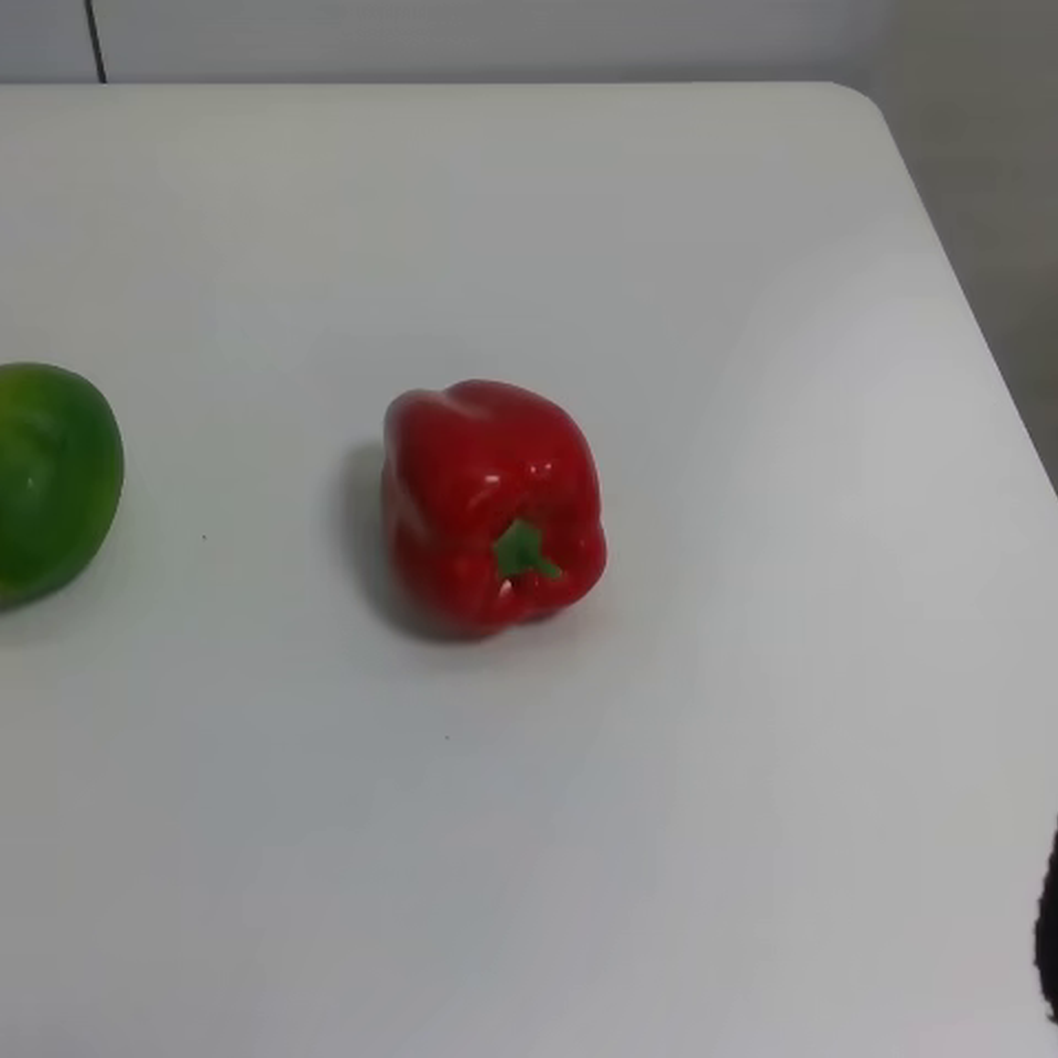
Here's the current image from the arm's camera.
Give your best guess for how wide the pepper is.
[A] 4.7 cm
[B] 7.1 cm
B
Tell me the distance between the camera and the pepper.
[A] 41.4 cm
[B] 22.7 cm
A
